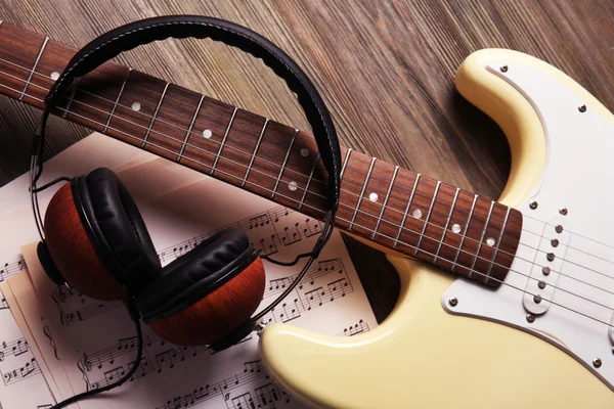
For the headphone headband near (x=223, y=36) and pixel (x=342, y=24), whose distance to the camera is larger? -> Pixel (x=342, y=24)
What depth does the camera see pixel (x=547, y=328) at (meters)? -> 0.627 m
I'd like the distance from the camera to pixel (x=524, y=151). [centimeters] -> 65.6 cm
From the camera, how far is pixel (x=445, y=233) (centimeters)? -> 62.7 cm
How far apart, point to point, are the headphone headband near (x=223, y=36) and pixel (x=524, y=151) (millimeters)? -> 245 mm
